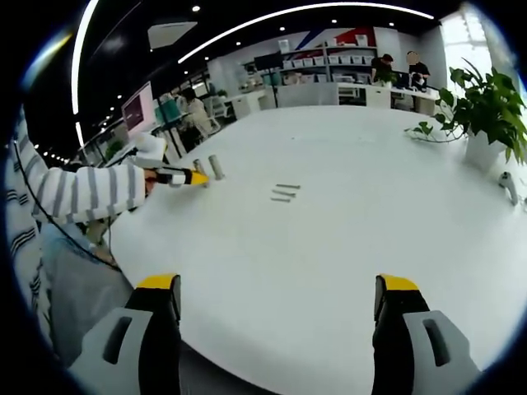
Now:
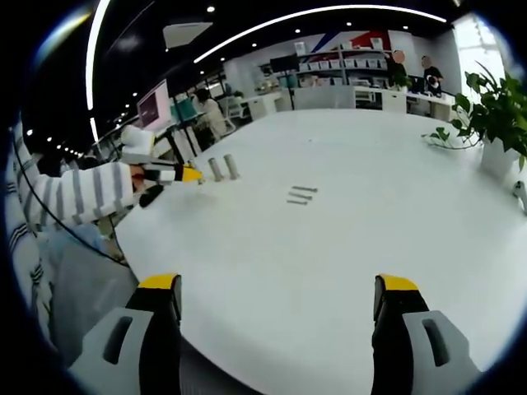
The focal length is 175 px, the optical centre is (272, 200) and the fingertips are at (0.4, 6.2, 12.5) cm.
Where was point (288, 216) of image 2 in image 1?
[275, 215]
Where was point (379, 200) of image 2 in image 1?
[363, 195]
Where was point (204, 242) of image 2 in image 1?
[194, 242]
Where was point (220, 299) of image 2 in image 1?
[214, 298]
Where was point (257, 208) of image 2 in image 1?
[243, 207]
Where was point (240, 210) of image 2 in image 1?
[226, 209]
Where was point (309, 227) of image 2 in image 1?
[294, 224]
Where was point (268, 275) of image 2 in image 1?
[257, 272]
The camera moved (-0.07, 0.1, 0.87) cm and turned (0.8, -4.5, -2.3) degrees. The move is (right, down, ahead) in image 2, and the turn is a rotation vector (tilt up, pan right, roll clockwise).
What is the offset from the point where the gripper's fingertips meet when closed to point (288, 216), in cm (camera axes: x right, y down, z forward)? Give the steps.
In image 1: (275, 215)
Lens distortion: small
With the camera's turn undone = (275, 215) rotated by (-0.8, 4.5, 2.3) degrees = (288, 218)
Shift in y = 218 - 216 = 2 px, too small to triangulate
Estimated depth ≈ 28.9 cm
Right of the camera ≈ 2.8 cm
Down from the camera ≈ 2.7 cm
Offset = (right, down, depth) - fingertips = (2.8, 2.7, 28.9) - (0.4, 6.2, 12.5) = (2.4, -3.5, 16.4) cm
Is that point where the fingertips would close? no
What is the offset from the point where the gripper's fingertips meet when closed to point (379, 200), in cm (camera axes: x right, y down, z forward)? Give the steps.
In image 1: (363, 195)
Lens distortion: too large to triangulate
Estimated depth ≈ 26.6 cm
Right of the camera ≈ 18.8 cm
Down from the camera ≈ 0.0 cm
Offset = (right, down, depth) - fingertips = (18.8, 0.0, 26.6) - (0.4, 6.2, 12.5) = (18.4, -6.2, 14.1) cm
Is that point where the fingertips would close? no
